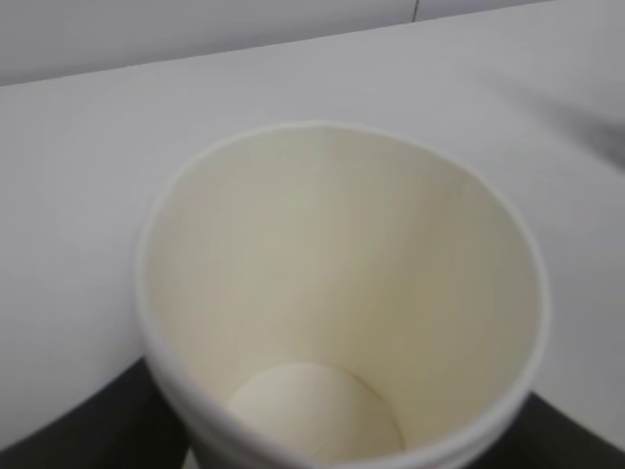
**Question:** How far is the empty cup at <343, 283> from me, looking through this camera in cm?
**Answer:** 13.7

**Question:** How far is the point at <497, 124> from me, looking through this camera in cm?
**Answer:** 30.8

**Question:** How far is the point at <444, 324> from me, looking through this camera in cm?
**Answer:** 11.2

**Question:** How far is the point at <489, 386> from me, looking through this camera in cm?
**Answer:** 8.7

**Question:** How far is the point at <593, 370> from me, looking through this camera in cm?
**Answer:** 16.4

